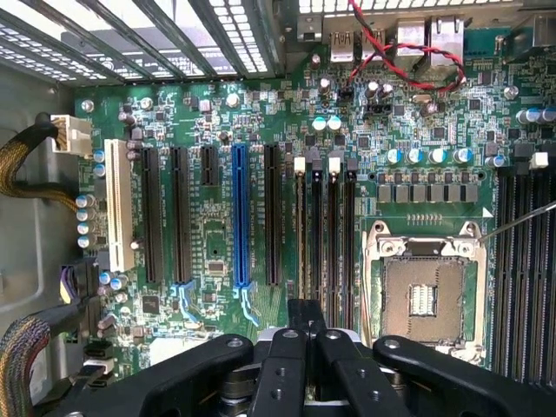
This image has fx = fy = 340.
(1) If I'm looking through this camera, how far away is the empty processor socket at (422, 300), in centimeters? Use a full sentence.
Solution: The z-distance from the camera to the empty processor socket at (422, 300) is 21.8 centimeters.
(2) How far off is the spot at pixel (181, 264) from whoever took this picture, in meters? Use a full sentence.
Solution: Measured from the camera, the spot at pixel (181, 264) is 0.225 meters away.
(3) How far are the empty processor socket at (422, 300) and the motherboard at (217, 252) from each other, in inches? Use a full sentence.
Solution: In the real scene, the empty processor socket at (422, 300) and the motherboard at (217, 252) are separated by 5.4 inches, point to point.
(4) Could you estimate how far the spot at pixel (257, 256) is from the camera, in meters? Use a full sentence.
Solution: The range from the camera to the spot at pixel (257, 256) is 0.228 meters.
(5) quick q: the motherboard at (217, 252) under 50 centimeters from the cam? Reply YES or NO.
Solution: YES
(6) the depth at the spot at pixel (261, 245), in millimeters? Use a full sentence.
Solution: Looking through the camera, the spot at pixel (261, 245) is about 228 millimeters away.
